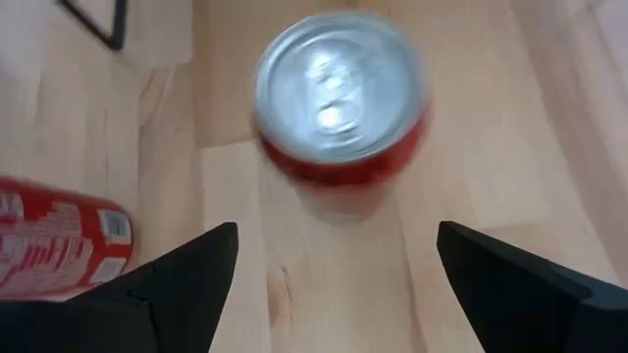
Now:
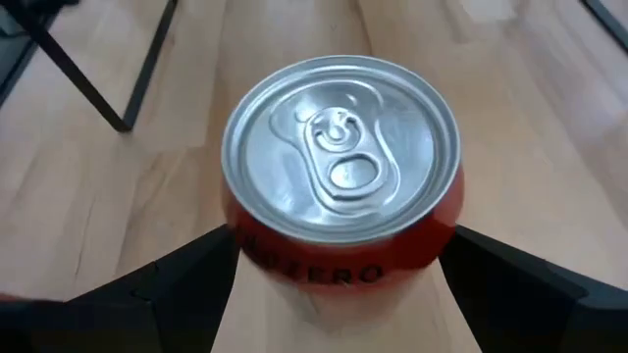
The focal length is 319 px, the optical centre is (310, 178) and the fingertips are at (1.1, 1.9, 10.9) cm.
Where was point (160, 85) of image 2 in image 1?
[139, 5]
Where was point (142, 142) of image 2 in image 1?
[135, 59]
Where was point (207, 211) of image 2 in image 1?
[203, 116]
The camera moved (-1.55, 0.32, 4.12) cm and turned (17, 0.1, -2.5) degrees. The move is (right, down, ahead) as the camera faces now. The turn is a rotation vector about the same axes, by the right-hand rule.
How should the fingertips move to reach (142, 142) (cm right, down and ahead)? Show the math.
In image 1: (135, 59)
Lens distortion: small, but there's too little parallax to triangulate reliably
Estimated depth ≈ 24.5 cm
Right of the camera = (x - centre x) · depth / focal length = (142 - 310) · 24.5 / 319 = -12.9 cm
Down from the camera = (y - centre y) · depth / focal length = (142 - 178) · 24.5 / 319 = -2.8 cm
Offset = (right, down, depth) - fingertips = (-12.9, -2.8, 24.5) - (1.1, 1.9, 10.9) = (-14.0, -4.7, 13.6) cm
Would the fingertips close on that exact spot? no
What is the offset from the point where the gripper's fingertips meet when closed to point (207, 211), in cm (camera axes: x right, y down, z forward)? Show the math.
In image 1: (203, 116)
Lens distortion: small
Without the rotation = (203, 116) rotated by (-17, -0.1, 2.5) degrees = (205, 207)
Shift in y = 207 - 211 = -4 px, too small to triangulate
Estimated depth ≈ 20.8 cm
Right of the camera = (x - centre x) · depth / focal length = (207 - 310) · 20.8 / 319 = -6.7 cm
Down from the camera = (y - centre y) · depth / focal length = (211 - 178) · 20.8 / 319 = 2.2 cm
Offset = (right, down, depth) - fingertips = (-6.7, 2.2, 20.8) - (1.1, 1.9, 10.9) = (-7.8, 0.3, 9.9) cm
Would the fingertips close on that exact spot? no
